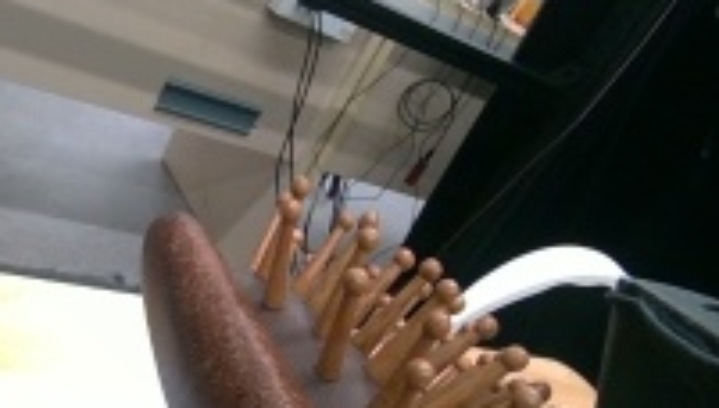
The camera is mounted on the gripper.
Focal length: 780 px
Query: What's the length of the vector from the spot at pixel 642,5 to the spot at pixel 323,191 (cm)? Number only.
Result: 71
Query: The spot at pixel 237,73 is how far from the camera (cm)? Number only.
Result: 143
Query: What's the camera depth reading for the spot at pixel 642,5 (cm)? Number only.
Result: 135
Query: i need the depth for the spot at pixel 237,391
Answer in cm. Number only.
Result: 8
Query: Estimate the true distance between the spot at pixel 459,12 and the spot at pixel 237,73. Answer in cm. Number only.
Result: 44
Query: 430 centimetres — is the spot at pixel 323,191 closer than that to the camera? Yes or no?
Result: yes
